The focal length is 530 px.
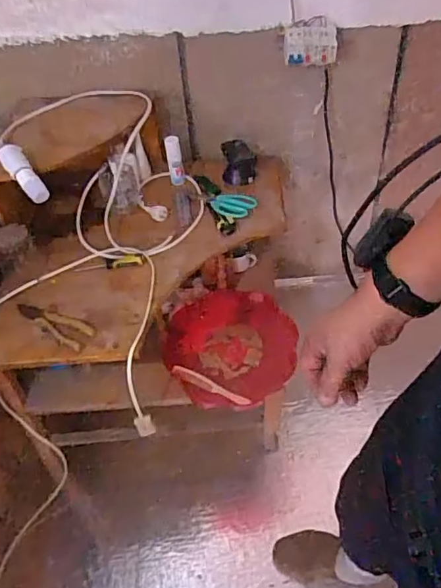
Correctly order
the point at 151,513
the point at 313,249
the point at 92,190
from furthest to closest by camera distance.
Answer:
the point at 313,249
the point at 151,513
the point at 92,190

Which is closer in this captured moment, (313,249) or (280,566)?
(280,566)

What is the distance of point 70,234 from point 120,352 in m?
0.294

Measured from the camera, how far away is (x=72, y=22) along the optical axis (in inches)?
40.43

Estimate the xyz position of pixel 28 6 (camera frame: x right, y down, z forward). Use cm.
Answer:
(-36.8, -56.7, 100.7)

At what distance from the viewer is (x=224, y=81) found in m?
1.132

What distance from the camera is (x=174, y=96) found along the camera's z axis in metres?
1.154

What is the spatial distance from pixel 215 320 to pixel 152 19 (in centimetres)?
63.4

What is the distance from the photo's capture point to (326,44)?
1.013 metres

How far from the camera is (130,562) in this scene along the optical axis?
119.4 centimetres

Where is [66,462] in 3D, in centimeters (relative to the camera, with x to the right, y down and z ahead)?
(-32.9, 35.8, 125.4)

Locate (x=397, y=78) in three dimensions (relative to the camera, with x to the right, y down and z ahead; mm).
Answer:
(417, -507, 1141)

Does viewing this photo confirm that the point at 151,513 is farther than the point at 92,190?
Yes

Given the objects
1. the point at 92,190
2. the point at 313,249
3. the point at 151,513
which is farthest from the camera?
the point at 313,249

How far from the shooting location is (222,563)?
118.3 centimetres

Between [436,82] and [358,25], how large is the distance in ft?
0.836

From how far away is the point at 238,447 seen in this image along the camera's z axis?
1.322 meters

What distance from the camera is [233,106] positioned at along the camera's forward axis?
1.171 meters

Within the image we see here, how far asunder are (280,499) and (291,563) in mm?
130

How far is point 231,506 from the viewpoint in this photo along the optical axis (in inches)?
49.22

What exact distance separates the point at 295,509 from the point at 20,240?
82.6cm

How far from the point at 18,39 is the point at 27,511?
973 mm
